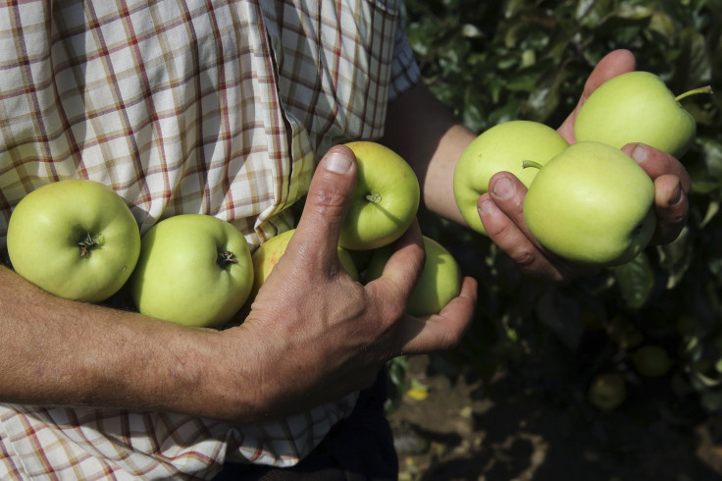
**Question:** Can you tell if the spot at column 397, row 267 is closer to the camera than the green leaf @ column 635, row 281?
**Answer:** yes

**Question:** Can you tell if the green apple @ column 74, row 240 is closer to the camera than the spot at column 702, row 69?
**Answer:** yes

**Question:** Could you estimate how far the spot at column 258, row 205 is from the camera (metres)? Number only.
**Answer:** 0.618

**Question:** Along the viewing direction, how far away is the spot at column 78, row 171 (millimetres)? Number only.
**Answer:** 565

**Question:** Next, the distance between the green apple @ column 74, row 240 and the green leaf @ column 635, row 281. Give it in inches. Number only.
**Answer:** 20.2

